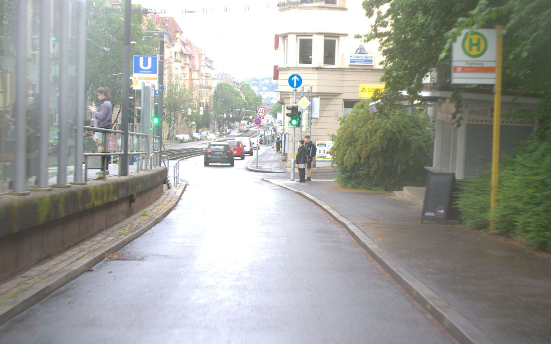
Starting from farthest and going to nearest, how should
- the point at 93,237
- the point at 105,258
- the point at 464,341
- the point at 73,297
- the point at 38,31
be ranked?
the point at 93,237 > the point at 105,258 > the point at 38,31 > the point at 73,297 > the point at 464,341

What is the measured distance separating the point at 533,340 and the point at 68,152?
816 centimetres

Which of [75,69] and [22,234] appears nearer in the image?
[22,234]

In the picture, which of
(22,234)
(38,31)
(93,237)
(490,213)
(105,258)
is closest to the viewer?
(22,234)

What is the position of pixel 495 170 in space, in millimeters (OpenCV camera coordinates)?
(4218, 45, 18729)

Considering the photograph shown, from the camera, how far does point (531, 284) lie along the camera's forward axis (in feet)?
35.2

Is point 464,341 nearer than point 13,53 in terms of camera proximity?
Yes

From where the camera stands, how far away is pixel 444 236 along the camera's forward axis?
54.1ft

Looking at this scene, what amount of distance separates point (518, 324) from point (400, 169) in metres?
24.7

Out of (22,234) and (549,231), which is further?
(549,231)

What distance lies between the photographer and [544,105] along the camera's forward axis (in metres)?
20.5

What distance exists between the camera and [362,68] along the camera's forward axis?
51471 mm

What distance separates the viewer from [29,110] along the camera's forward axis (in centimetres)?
1139

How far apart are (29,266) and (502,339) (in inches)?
233

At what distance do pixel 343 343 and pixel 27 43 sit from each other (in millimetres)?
5748

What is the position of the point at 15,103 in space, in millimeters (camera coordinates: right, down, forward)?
(-2982, -753, 11351)

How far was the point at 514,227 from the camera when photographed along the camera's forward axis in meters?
15.6

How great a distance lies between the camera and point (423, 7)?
1820cm

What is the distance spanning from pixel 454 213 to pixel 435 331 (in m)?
11.5

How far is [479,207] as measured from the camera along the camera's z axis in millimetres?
17660

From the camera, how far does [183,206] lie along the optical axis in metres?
24.6

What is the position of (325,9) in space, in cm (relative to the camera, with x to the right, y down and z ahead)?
(268, -817, 5078)

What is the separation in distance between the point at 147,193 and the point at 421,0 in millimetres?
7444
